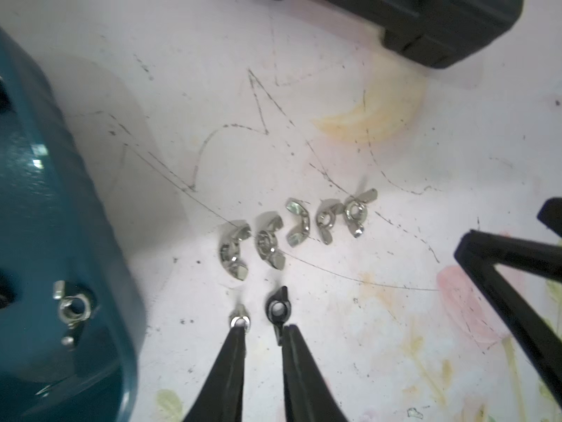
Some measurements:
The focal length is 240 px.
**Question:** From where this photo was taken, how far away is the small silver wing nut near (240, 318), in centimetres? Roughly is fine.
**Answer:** In camera coordinates, the small silver wing nut near (240, 318) has a depth of 18 cm.

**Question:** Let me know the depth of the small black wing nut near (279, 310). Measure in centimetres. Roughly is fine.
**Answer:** The z-distance from the camera to the small black wing nut near (279, 310) is 19 cm.

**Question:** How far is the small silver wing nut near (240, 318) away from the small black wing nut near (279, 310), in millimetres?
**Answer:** In the real scene, the small silver wing nut near (240, 318) and the small black wing nut near (279, 310) are separated by 32 mm, point to point.

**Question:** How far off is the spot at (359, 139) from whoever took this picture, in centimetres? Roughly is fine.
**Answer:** Seen from the camera, the spot at (359, 139) lies at a depth of 21 cm.

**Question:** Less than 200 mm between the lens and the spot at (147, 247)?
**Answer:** Yes

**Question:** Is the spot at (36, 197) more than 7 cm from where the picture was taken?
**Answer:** Yes

